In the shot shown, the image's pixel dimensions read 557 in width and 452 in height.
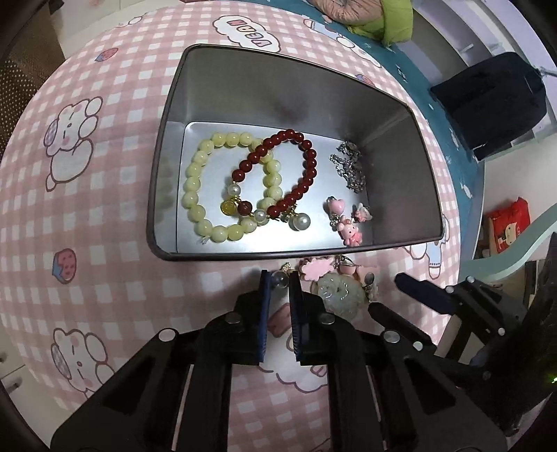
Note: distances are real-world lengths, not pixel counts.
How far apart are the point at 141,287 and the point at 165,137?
8.8cm

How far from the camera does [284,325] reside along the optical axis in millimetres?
126

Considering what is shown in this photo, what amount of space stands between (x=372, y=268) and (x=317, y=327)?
9.9cm

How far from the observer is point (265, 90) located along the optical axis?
10.5 centimetres

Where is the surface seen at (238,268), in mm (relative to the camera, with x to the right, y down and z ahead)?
(-24, 26, 124)

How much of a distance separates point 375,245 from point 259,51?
0.101m

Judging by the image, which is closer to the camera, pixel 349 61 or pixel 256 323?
pixel 256 323

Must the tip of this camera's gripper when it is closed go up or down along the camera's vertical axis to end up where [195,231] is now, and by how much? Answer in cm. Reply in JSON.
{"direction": "up", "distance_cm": 3.0}

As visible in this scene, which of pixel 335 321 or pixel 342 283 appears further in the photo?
pixel 342 283

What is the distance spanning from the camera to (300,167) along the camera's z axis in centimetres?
14.7

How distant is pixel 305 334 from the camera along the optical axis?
72 mm

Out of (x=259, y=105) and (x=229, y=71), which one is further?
(x=259, y=105)

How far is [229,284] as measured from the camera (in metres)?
0.120

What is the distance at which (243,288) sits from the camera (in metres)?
0.122

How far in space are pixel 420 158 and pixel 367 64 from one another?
0.715 feet

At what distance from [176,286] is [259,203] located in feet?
0.233

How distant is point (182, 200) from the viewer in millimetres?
115

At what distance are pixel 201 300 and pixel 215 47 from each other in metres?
0.133

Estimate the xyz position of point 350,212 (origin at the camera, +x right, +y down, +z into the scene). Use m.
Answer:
(0.054, -0.009, 0.157)

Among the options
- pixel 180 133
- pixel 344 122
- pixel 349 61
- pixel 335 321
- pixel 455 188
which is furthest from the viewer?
pixel 455 188

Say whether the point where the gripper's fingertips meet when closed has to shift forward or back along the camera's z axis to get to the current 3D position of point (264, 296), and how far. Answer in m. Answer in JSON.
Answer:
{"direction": "back", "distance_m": 0.035}

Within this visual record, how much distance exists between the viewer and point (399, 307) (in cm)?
16.3

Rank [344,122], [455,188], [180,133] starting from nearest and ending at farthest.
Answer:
[180,133], [344,122], [455,188]

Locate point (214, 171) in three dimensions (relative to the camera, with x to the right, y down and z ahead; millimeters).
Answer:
(-40, -33, 126)

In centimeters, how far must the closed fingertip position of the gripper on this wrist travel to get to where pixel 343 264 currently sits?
4.9

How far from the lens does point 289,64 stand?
85 mm

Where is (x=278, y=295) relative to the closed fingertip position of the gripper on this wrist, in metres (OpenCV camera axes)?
(0.000, 0.010, -0.002)
